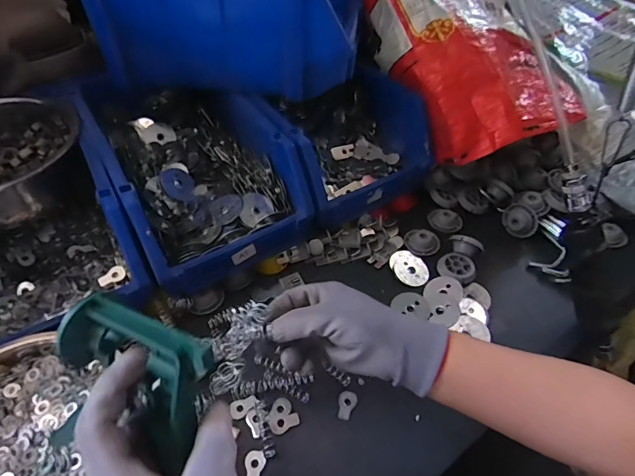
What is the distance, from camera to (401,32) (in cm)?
56.5

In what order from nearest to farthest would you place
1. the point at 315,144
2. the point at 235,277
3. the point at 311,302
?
the point at 311,302
the point at 235,277
the point at 315,144

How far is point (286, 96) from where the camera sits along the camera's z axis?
542 millimetres

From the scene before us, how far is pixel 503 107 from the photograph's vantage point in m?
0.526

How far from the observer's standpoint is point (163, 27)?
50.1cm

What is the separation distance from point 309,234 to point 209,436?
0.330m

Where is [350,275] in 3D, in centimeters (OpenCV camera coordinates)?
(4.3, 4.9, 54.5)

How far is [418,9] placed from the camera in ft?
1.843

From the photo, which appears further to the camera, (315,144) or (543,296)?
(315,144)

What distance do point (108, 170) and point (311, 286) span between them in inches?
10.16

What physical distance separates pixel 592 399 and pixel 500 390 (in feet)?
0.213

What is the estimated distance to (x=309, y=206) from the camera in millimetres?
503

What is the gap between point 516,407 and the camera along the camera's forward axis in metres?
0.331

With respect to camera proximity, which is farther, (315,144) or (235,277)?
(315,144)

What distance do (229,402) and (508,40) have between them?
0.598 m

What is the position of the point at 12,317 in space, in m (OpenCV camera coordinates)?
(-0.332, 0.087, 0.449)

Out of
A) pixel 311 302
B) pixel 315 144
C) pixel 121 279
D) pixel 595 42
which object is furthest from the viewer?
pixel 595 42

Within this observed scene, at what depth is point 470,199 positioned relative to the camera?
61.8 centimetres

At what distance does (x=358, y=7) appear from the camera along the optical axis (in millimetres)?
599

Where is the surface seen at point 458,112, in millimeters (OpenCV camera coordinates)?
(184, -163, 539)

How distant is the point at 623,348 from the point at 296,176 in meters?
0.457

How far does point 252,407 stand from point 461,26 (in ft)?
1.777

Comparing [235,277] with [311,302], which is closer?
[311,302]
